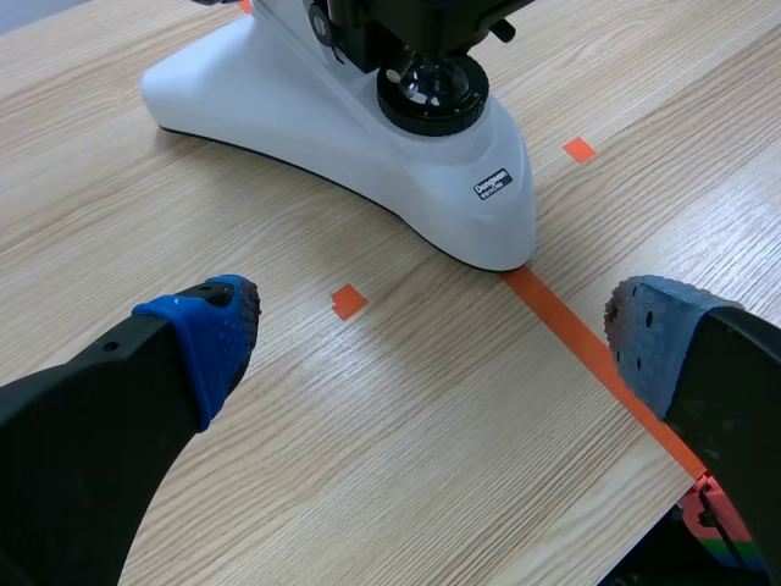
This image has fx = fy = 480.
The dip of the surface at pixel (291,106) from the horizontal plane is 27°.
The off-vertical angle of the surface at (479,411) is 90°.
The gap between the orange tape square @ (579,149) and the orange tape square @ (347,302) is 19.2 centimeters.
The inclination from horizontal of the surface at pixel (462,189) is 18°.
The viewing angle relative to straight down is 27°.
